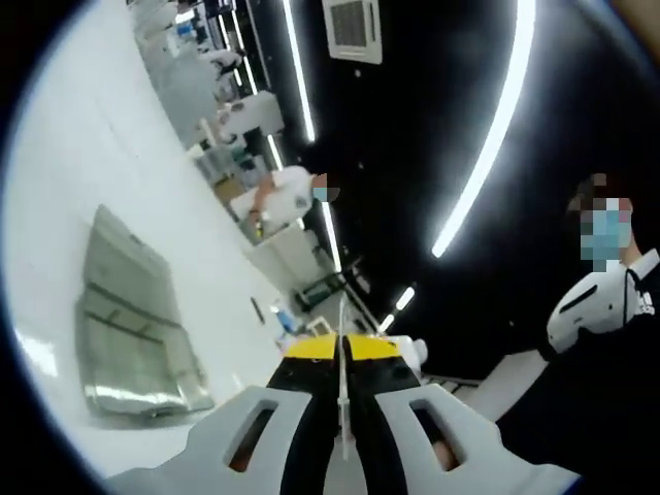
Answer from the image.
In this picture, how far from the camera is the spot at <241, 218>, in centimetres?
152.0 cm
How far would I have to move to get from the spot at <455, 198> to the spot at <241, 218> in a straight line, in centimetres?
230.0 cm
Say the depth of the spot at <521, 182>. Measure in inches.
59.3 in
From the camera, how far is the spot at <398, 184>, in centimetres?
309.1 cm
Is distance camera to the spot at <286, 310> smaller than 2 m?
yes
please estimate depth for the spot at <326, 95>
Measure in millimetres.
3153 mm
